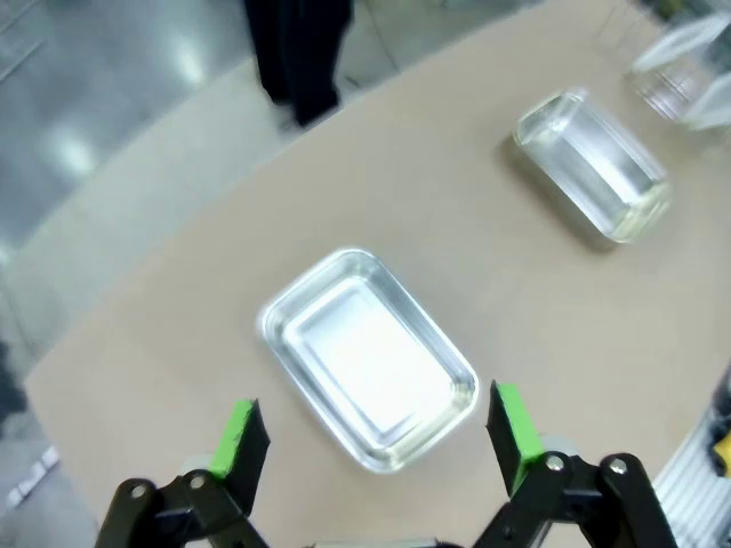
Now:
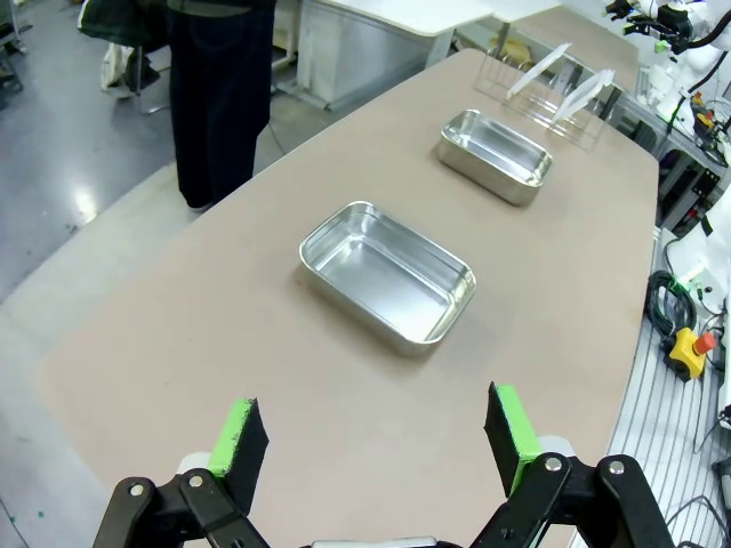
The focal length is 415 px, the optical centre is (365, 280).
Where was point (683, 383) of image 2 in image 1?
[716, 478]
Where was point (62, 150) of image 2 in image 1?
[146, 34]
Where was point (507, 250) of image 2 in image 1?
[557, 322]
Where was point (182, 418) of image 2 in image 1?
[139, 456]
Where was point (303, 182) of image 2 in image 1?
[314, 180]
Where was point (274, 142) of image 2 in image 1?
[377, 34]
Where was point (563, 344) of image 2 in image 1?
hidden
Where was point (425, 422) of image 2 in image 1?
[368, 525]
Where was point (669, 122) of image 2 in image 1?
out of view
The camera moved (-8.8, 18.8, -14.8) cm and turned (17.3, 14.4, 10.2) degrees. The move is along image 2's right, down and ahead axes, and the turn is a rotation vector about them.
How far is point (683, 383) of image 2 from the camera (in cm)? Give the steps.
In image 1: (716, 478)
Lens distortion: too large to triangulate
Depth: about 65.5 cm
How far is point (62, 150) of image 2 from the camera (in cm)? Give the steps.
In image 1: (146, 34)
Lens distortion: too large to triangulate
Depth: about 179.2 cm
